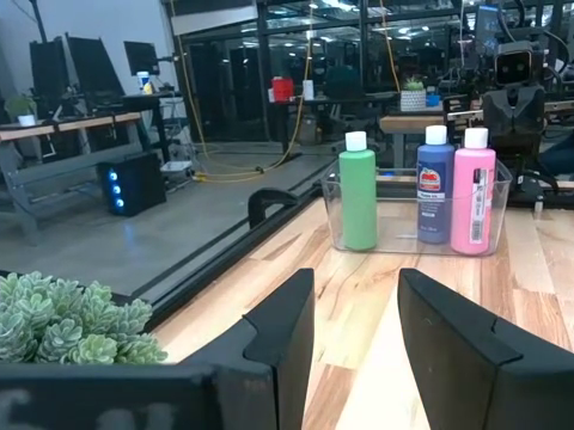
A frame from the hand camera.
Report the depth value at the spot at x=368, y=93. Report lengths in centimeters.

467.1 cm

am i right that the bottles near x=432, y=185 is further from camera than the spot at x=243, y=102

nope

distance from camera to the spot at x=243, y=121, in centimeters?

547.0 cm

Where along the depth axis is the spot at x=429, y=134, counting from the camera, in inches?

20.3 in

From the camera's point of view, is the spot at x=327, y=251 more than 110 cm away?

nope

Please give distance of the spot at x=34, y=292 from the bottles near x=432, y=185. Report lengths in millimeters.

457 mm

